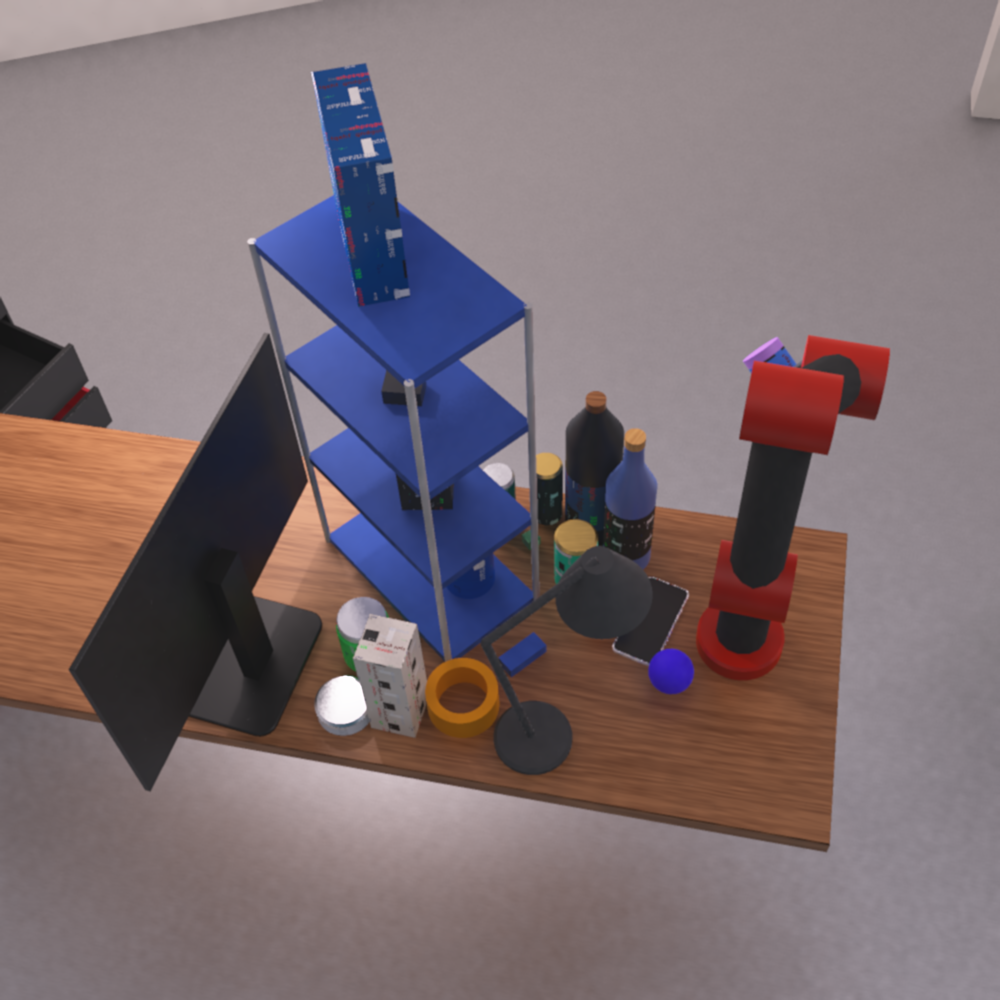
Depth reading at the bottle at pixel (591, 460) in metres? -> approximately 1.90 m
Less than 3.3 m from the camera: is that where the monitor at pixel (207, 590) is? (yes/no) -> yes
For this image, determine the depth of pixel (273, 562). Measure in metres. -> approximately 2.08 m
